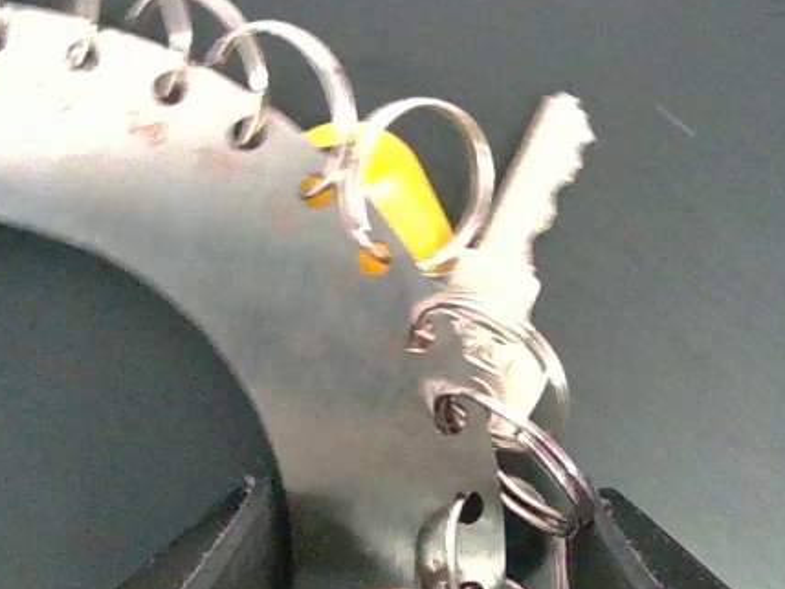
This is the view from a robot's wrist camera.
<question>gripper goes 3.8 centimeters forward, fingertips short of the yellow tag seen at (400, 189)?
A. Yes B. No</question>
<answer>B</answer>
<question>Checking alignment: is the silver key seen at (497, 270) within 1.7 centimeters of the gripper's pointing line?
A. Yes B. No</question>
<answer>B</answer>
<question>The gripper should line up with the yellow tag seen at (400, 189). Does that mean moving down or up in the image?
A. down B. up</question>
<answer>B</answer>
